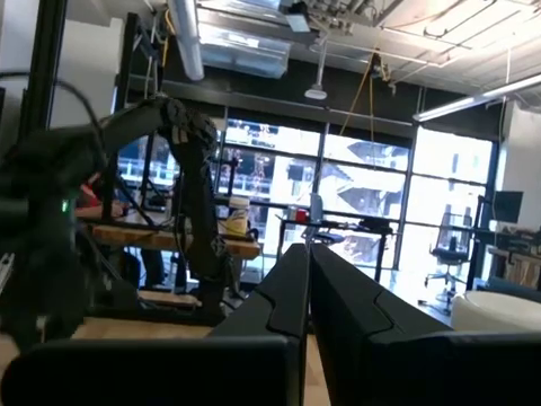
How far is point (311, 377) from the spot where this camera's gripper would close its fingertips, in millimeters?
538

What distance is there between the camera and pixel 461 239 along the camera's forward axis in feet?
15.19

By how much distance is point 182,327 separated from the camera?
0.70 metres

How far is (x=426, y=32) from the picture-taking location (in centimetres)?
377.7

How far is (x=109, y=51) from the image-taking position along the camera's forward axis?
12.188 feet

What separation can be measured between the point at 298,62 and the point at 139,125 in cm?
460.2

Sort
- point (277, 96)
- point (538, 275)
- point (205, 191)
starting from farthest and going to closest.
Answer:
point (277, 96) → point (538, 275) → point (205, 191)

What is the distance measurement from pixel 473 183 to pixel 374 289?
558.9 cm

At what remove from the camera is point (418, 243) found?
4.89 meters

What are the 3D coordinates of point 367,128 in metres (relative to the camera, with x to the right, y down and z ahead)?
(1.302, -1.000, 4.842)

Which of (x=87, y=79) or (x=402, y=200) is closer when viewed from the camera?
(x=87, y=79)

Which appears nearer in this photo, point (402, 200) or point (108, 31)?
point (108, 31)

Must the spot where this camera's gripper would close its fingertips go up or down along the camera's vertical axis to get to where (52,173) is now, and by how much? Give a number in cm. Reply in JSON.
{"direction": "up", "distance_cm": 4.8}

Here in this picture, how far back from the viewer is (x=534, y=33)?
3.47 metres

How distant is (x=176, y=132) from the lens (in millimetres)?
603

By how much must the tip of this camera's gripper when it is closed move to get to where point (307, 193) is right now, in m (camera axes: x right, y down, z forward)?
(0.470, -0.145, 4.692)

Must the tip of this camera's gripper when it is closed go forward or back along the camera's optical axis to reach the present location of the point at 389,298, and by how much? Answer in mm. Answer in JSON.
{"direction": "back", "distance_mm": 38}

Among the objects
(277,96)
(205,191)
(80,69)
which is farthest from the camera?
(277,96)

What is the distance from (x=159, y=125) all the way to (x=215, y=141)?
127 millimetres

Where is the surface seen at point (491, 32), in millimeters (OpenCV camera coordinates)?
(2217, -1708, 3553)

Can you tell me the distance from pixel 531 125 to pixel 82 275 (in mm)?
5725

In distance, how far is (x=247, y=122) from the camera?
4.71 m

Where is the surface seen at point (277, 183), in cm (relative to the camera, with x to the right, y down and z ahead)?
(9.9, -25.8, 476.7)

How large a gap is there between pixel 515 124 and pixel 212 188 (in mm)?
5333

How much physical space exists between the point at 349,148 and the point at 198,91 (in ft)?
6.83

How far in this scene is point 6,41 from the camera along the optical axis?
3.30 meters

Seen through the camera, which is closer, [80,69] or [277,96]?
[80,69]
